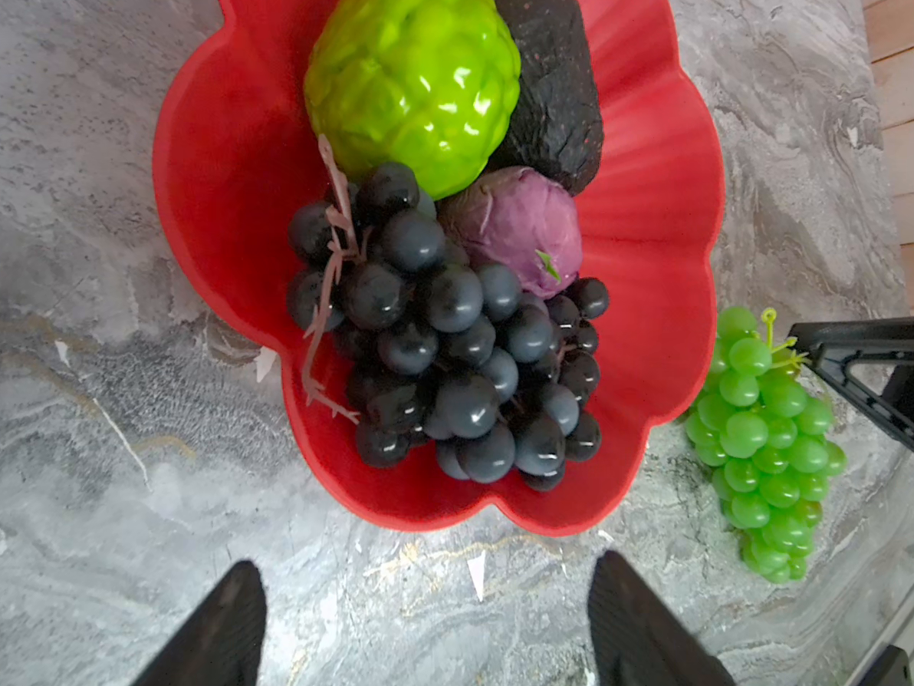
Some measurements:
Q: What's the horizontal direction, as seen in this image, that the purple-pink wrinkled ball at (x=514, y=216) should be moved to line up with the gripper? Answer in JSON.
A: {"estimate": "left"}
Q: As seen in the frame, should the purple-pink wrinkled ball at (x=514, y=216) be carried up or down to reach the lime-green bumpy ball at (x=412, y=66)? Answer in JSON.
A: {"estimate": "up"}
